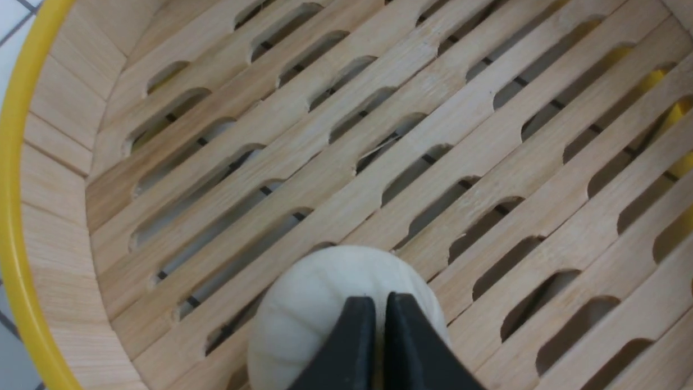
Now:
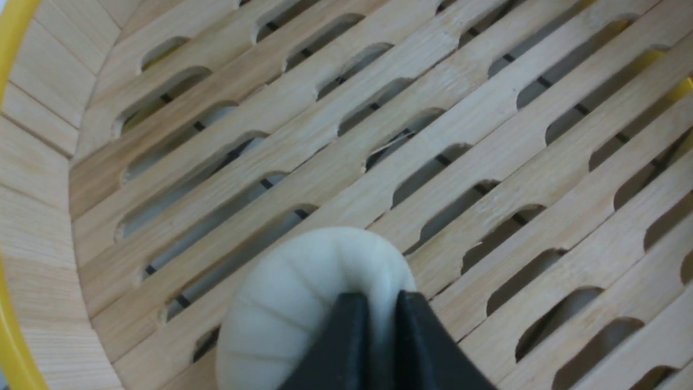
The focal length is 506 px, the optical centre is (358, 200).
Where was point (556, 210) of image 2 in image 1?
[534, 201]
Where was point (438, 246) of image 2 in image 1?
[426, 239]
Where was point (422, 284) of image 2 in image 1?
[413, 274]
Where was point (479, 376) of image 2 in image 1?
on the gripper
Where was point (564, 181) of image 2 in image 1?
[540, 173]
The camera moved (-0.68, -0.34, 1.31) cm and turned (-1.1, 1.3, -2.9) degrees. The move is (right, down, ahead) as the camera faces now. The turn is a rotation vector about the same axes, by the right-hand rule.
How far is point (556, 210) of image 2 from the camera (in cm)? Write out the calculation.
Same point in image 1: (534, 201)
Lens distortion: small
Without the rotation = (534, 201) rotated by (1.1, -1.3, 2.9) degrees = (521, 200)
Disparity in x = 521 - 556 = -35 px
Pixels from centre = 521 - 358 = 163 px
Depth = (focal length * move right - pixels from centre * move ahead) / disparity = (506 * (-0.68) - 163 * 1.31) / (-35) = (-344.08 - 213.53) / (-35) = -557.61 / (-35) = 15.9 cm
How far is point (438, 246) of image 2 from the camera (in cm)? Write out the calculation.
Same point in image 1: (426, 239)
Lens distortion: small
Without the rotation = (426, 239) rotated by (1.1, -1.3, 2.9) degrees = (412, 232)
Disparity in x = 412 - 438 = -26 px
Pixels from centre = 412 - 358 = 54 px
Depth = (focal length * move right - pixels from centre * move ahead) / disparity = (506 * (-0.68) - 54 * 1.31) / (-26) = (-344.08 - 70.74) / (-26) = -414.82 / (-26) = 16.0 cm
